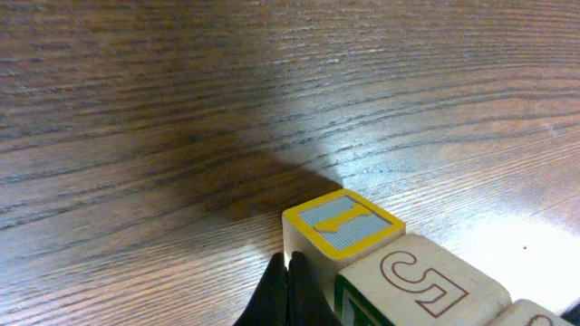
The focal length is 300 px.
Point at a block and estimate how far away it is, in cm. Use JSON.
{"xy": [410, 285], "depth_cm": 7.4}
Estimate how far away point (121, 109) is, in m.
0.071
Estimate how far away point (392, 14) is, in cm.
9.8
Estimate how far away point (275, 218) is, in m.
0.105
